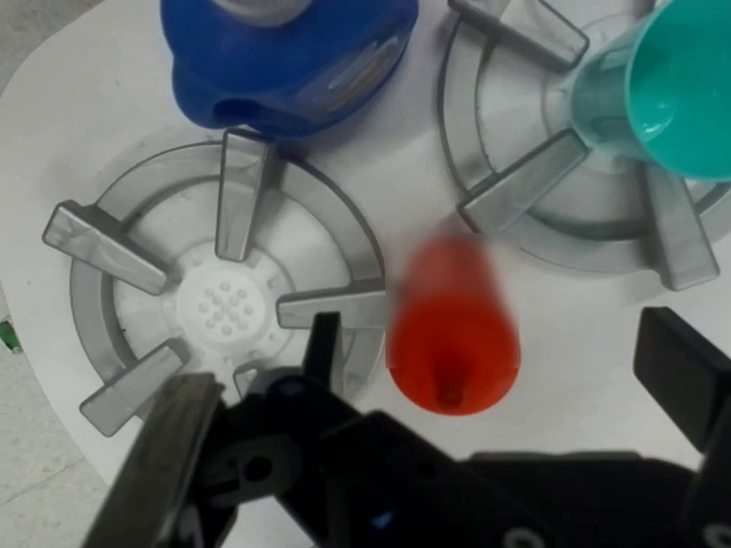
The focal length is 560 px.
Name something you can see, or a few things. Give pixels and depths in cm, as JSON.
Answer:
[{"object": "blue bottle", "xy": [285, 68], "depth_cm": 12.4}, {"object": "orange bottle", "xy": [453, 335], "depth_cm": 13.1}, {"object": "matching burner", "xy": [244, 202], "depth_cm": 20.7}, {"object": "grey burner", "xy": [525, 183], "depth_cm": 19.3}]

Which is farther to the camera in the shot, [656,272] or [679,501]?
[656,272]

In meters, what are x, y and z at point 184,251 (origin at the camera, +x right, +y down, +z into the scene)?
(-0.073, -0.009, 0.230)

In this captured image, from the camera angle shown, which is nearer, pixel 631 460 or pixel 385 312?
pixel 631 460

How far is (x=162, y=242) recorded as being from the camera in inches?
9.09

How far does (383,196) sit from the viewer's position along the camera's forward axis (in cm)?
22.2

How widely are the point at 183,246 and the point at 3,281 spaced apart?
3.39 inches

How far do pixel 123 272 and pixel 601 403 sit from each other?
19.9 cm

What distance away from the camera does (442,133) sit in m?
0.210

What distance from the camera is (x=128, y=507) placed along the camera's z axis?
0.279 feet

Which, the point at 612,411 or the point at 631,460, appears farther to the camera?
the point at 612,411

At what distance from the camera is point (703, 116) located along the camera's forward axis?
157mm

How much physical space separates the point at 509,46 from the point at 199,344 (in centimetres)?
16.8

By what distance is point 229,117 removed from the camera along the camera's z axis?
15.7 centimetres

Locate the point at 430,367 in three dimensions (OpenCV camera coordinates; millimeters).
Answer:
(16, 23, 135)

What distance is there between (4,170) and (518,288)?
215 millimetres

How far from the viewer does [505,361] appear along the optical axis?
13.0 centimetres

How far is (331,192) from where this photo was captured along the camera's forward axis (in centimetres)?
21.5
